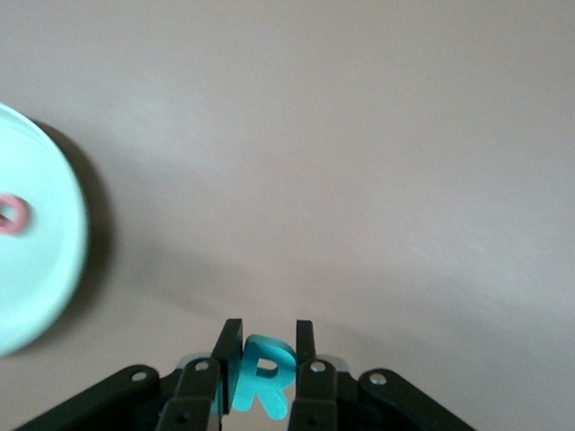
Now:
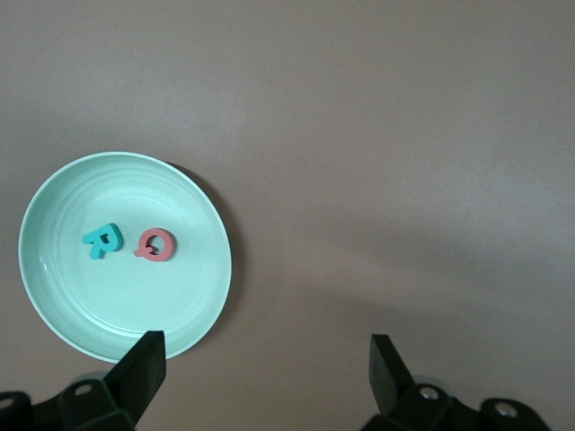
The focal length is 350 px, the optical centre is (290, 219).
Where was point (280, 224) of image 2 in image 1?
[158, 206]
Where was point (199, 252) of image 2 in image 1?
[56, 229]
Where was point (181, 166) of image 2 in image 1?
[51, 127]
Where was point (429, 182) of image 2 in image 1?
[335, 176]
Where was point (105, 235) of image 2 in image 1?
out of view
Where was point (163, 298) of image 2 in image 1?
[4, 281]
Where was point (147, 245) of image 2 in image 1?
out of view
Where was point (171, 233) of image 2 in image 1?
[25, 202]
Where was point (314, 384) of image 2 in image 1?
hidden
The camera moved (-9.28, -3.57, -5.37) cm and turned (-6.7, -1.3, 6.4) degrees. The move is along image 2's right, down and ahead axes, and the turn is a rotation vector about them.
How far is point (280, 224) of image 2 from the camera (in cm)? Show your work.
Match in image 1: (158, 206)
Lens distortion: small
Corrected for the turn = (158, 206) rotated by (6.7, 1.3, -6.4) degrees = (163, 179)
Shift in x = 163 − 280 = -117 px
Pixels from centre = 163 − 290 = -127 px
Depth = (focal length × move right − pixels from centre × move ahead) / shift = (350 × (-9.28) − (-127) × (-5.37)) / (-117) = (-3248 − 681.99) / (-117) = -3929.99 / (-117) = 33.6 cm
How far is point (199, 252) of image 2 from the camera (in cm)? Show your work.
Match in image 1: (56, 229)
Lens distortion: small
Corrected for the turn = (56, 229) rotated by (6.7, 1.3, -6.4) degrees = (68, 213)
Shift in x = 68 − 199 = -131 px
Pixels from centre = 68 − 290 = -222 px
Depth = (focal length × move right − pixels from centre × move ahead) / shift = (350 × (-9.28) − (-222) × (-5.37)) / (-131) = (-3248 − 1192.14) / (-131) = -4440.14 / (-131) = 33.9 cm
